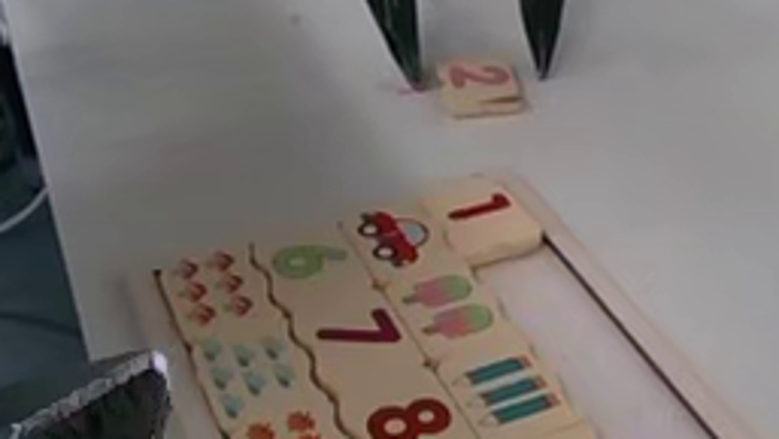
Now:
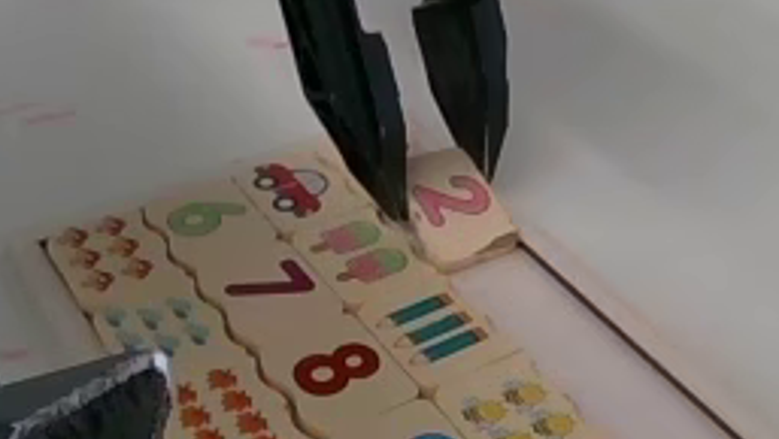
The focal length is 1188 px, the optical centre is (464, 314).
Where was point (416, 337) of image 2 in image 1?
[490, 398]
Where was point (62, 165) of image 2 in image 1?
[186, 197]
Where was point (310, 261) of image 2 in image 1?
[400, 312]
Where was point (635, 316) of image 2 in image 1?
[709, 395]
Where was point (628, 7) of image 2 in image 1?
[752, 74]
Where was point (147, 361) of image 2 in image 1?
on the gripper
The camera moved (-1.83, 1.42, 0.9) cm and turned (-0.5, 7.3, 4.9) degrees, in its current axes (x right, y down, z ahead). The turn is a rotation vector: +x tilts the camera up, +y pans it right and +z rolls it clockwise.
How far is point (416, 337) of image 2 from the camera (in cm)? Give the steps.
Same point in image 1: (490, 398)
Lens distortion: small
With the camera's turn undone = (490, 398) rotated by (0.5, -7.3, -4.9) degrees = (345, 392)
Shift in x = 345 - 416 = -71 px
Pixels from centre = 345 - 464 = -119 px
Depth = (focal length * move right - pixels from centre * move ahead) / shift = (1188 * (-1.83) - (-119) * 0.9) / (-71) = (-2174.04 - (-107.1)) / (-71) = -2066.94 / (-71) = 29.1 cm
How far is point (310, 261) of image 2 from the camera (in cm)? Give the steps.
Same point in image 1: (400, 312)
Lens distortion: small
With the camera's turn undone = (400, 312) rotated by (0.5, -7.3, -4.9) degrees = (246, 314)
Shift in x = 246 - 310 = -64 px
Pixels from centre = 246 - 464 = -218 px
Depth = (focal length * move right - pixels from centre * move ahead) / shift = (1188 * (-1.83) - (-218) * 0.9) / (-64) = (-2174.04 - (-196.2)) / (-64) = -1977.84 / (-64) = 30.9 cm
